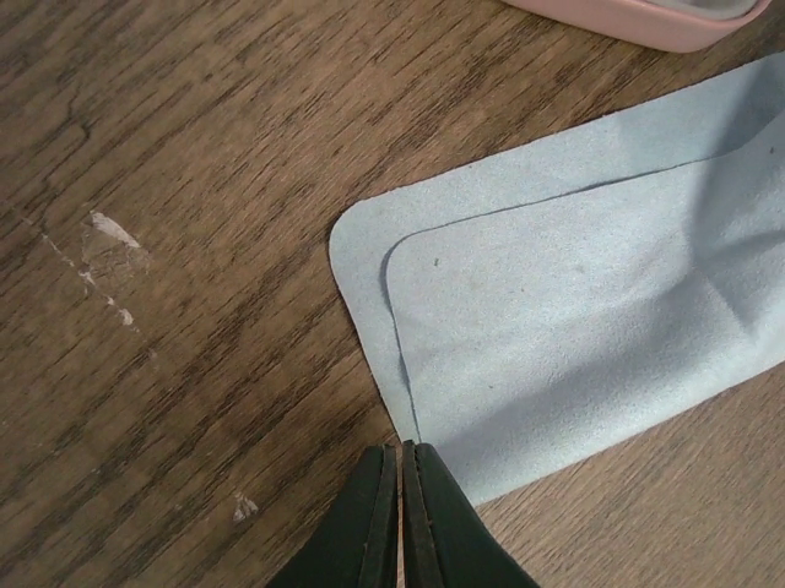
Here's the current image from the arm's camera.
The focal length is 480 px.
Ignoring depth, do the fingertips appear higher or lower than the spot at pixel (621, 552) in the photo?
higher
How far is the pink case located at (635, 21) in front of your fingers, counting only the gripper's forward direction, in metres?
0.044
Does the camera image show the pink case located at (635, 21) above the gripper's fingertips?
yes
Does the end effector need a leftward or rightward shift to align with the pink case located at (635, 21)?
right
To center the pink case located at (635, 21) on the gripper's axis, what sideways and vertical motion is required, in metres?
right by 0.050 / up by 0.082
